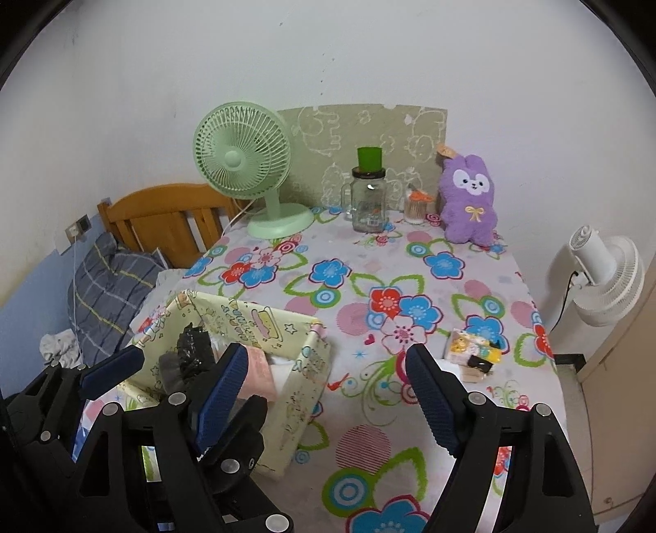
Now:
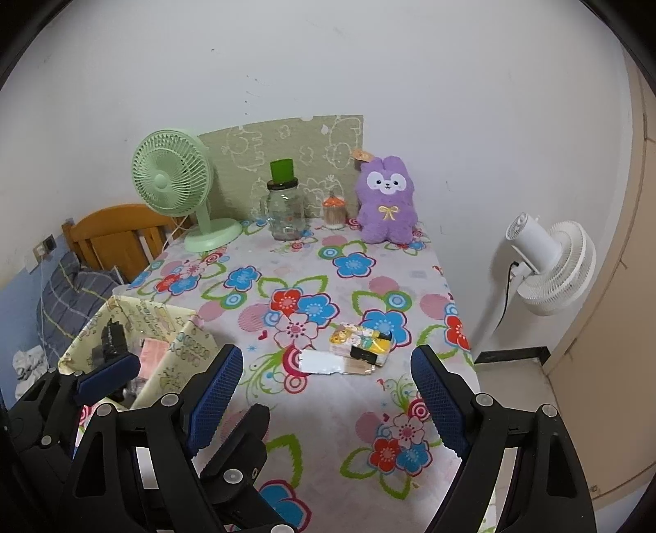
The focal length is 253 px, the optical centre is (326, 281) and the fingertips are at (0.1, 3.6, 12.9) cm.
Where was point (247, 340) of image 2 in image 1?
[352, 345]
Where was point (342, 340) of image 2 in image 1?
[463, 349]
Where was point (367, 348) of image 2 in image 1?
[485, 357]
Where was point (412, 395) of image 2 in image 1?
[515, 402]
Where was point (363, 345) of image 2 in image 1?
[481, 354]
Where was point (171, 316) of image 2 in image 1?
[277, 322]
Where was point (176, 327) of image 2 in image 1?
[282, 334]
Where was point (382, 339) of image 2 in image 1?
[493, 348]
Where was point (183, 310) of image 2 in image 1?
[294, 316]
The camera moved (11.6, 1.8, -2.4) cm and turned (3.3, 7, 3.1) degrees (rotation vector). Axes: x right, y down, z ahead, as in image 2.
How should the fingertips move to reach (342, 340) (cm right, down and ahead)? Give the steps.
Same point in image 1: (463, 349)
Lens distortion: too large to triangulate
Estimated depth ~ 30.3 cm
Right of the camera ~ 2.1 cm
Down from the camera ~ 7.3 cm
Offset = (right, down, depth) - fingertips = (2.1, 7.3, 30.3) - (0.1, 3.6, 12.9) = (2.0, 3.7, 17.4) cm
Between the fingers? no
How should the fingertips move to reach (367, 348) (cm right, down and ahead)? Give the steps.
Same point in image 1: (485, 357)
Lens distortion: too large to triangulate
Estimated depth ~ 29.3 cm
Right of the camera ~ 4.9 cm
Down from the camera ~ 8.1 cm
Offset = (right, down, depth) - fingertips = (4.9, 8.1, 29.3) - (0.1, 3.6, 12.9) = (4.8, 4.5, 16.4) cm
Between the fingers? no
